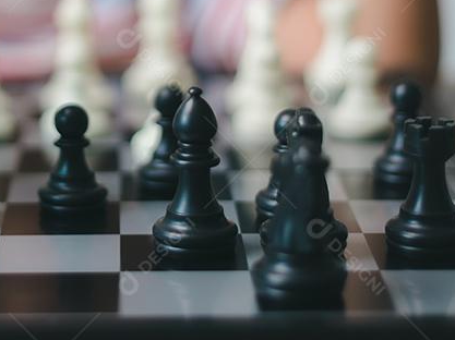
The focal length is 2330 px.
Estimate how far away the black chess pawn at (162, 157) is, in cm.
67.9
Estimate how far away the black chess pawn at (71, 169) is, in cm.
65.9
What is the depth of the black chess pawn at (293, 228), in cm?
58.9
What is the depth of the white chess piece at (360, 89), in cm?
74.9
